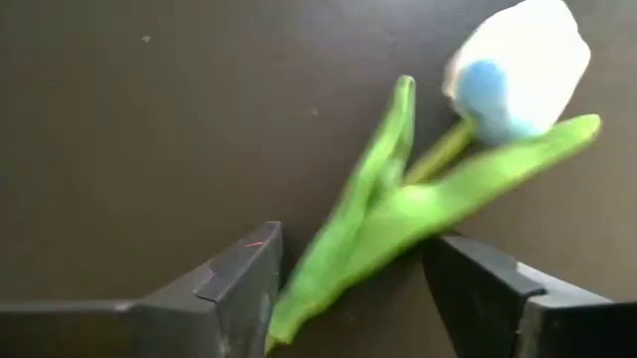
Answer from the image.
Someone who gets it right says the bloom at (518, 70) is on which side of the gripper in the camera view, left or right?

right

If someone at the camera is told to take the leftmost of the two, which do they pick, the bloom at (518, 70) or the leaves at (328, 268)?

the leaves

